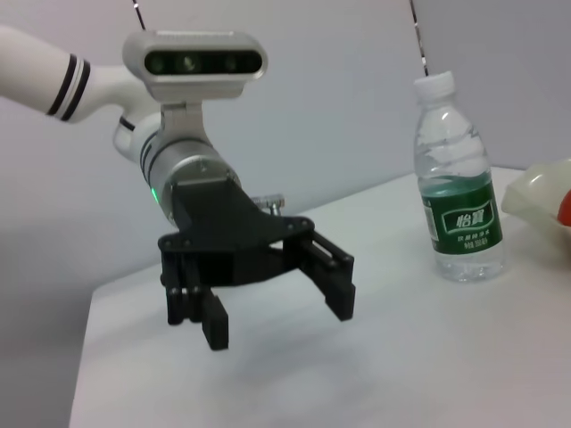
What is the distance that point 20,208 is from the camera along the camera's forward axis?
0.745m

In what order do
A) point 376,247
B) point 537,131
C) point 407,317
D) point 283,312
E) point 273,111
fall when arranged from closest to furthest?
point 407,317 < point 283,312 < point 376,247 < point 537,131 < point 273,111

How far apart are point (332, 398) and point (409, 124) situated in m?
0.606

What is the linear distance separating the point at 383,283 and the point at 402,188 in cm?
33.9

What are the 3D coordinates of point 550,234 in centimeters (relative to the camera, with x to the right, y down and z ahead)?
(20.7, 1.5, 43.6)

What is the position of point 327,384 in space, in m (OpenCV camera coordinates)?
(0.025, 0.119, 0.379)

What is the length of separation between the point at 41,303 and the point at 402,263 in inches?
20.72

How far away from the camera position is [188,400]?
0.411m

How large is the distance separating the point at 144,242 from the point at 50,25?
323 mm

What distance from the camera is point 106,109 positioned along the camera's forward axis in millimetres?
749

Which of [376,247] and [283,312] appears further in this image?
[376,247]

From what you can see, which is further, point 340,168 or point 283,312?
point 340,168

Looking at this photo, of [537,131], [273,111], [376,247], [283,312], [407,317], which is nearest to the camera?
[407,317]

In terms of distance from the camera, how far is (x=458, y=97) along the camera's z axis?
32.17 inches

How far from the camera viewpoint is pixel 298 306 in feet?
1.702

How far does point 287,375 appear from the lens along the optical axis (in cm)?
40.6

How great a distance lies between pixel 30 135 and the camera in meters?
0.735

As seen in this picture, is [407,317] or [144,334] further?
[144,334]

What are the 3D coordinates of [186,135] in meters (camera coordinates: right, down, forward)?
(-0.074, -0.056, 0.382)

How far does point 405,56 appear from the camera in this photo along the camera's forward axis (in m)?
0.857

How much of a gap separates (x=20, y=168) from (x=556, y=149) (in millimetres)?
694

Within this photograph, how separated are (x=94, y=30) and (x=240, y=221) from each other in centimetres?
57.7

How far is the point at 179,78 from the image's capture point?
307mm
